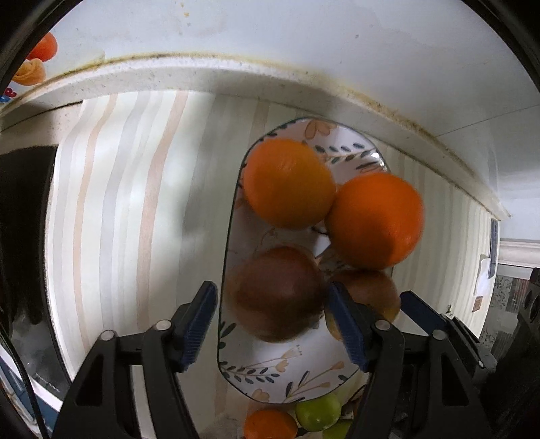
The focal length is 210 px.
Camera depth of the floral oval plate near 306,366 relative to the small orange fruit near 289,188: farther.
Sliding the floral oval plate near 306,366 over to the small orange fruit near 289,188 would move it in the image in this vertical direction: up.
